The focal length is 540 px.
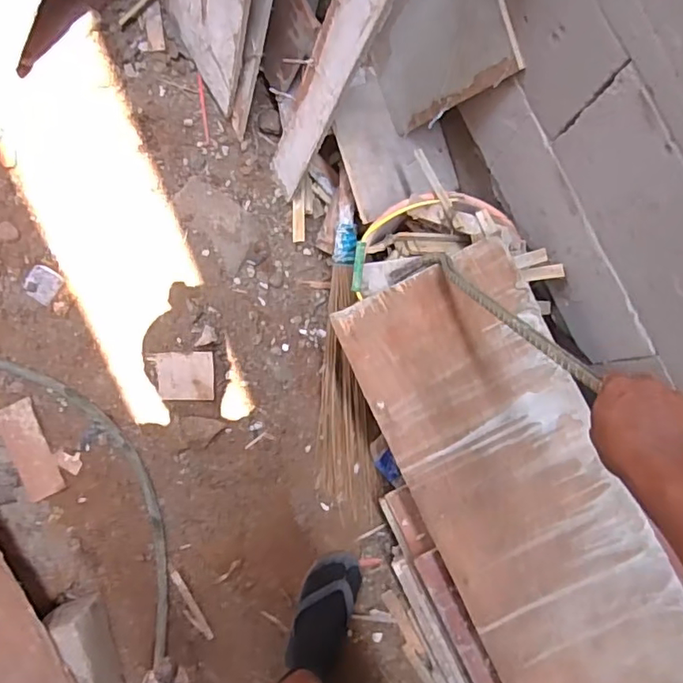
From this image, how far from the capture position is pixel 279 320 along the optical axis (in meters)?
1.236

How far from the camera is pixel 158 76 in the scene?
1.235 meters

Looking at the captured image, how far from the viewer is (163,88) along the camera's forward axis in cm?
123.7

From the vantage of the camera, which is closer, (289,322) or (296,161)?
(296,161)

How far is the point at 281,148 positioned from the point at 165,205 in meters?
0.293

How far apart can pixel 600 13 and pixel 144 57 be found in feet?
3.281

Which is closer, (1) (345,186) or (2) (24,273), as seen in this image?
(1) (345,186)

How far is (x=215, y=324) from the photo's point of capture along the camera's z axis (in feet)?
3.985

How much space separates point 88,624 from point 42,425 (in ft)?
1.463

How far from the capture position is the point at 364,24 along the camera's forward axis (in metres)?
0.770

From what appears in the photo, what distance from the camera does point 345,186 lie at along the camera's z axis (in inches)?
43.56

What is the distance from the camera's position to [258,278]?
48.82 inches

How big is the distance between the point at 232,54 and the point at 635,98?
0.743 meters

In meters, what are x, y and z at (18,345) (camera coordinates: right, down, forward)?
(-0.752, 0.010, 1.231)

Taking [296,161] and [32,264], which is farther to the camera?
[32,264]

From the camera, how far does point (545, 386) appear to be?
90.2 centimetres

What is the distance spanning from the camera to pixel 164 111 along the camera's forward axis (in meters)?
1.235

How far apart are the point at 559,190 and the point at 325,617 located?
100.8 cm

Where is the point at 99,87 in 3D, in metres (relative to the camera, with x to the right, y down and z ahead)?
(-0.546, -0.575, 1.192)

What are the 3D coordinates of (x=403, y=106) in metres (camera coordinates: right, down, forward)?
(0.120, -0.457, 1.044)

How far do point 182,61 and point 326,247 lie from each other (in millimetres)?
571
